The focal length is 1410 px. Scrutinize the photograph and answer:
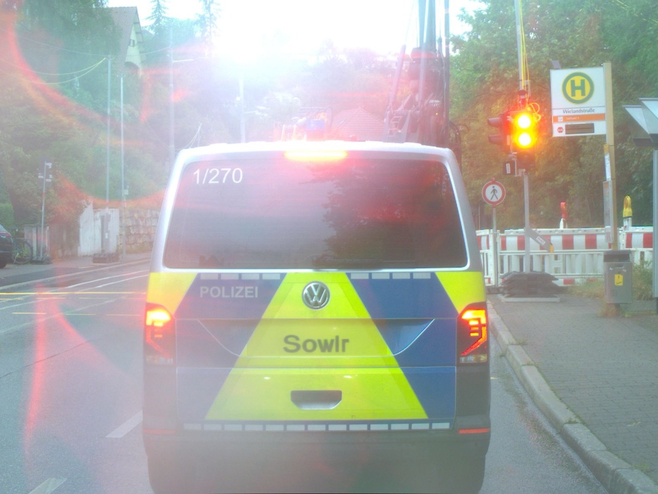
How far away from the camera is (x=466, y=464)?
6.95 m

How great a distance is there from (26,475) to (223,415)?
2.00m

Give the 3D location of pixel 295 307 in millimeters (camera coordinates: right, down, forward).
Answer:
(-167, 300, 7019)

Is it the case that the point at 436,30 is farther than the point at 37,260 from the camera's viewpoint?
Yes

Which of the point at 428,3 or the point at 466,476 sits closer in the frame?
the point at 466,476

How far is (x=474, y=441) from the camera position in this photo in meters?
7.01

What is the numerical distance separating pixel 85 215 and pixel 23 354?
29182 mm

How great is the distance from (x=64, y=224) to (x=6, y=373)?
29387 millimetres

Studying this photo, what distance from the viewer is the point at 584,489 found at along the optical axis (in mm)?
8108

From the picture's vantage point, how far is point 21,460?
894cm

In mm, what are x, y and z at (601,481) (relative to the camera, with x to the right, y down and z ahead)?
(1618, 1383, 8403)

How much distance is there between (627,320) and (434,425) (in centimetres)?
1191

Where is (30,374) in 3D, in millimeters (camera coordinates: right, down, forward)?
(-2907, 1235, 13727)

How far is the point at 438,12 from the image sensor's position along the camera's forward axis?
5789 centimetres

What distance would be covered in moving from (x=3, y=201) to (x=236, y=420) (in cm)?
3679

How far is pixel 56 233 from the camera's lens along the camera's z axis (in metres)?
40.5

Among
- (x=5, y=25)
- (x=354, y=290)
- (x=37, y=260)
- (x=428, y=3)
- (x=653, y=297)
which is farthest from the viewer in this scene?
(x=428, y=3)

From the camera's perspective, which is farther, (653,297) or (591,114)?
(653,297)

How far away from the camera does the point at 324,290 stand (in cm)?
697

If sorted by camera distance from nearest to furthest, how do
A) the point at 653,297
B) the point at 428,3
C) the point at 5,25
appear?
1. the point at 653,297
2. the point at 5,25
3. the point at 428,3

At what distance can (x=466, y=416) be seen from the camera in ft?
22.9

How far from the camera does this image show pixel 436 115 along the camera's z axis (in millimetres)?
56731

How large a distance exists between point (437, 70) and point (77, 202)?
62.1ft
